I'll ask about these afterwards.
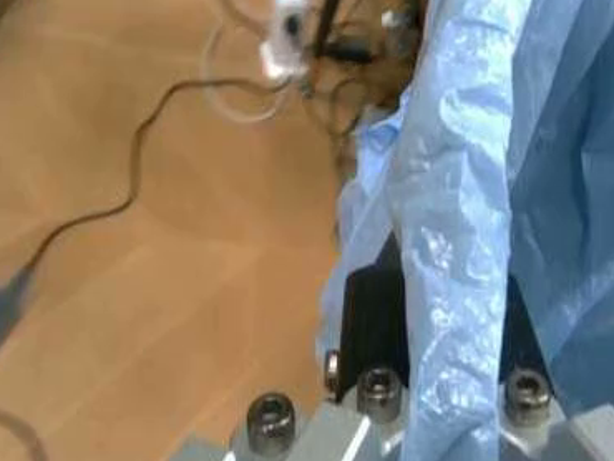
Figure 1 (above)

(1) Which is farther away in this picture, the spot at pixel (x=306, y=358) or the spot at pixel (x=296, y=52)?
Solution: Farther: the spot at pixel (x=296, y=52)
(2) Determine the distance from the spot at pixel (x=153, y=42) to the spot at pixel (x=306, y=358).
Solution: About 0.70 m apart.
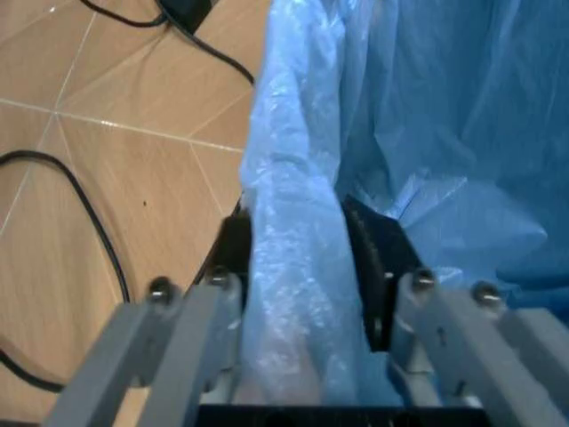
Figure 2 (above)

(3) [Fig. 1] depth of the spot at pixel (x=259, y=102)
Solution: 1.29 m, roughly.
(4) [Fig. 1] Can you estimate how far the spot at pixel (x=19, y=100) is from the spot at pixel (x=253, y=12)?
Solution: It comes to 0.57 m.
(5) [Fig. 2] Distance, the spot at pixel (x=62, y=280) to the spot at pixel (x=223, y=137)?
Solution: Around 0.22 m, point to point.
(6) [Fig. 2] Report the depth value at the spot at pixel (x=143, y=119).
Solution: 0.38 m or so.
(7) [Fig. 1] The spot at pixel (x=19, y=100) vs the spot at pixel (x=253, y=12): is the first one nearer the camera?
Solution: yes
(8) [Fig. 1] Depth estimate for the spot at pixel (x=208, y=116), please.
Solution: The depth is 1.24 m.
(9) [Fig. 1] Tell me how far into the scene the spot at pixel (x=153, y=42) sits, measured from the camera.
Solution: It's about 1.33 m away.
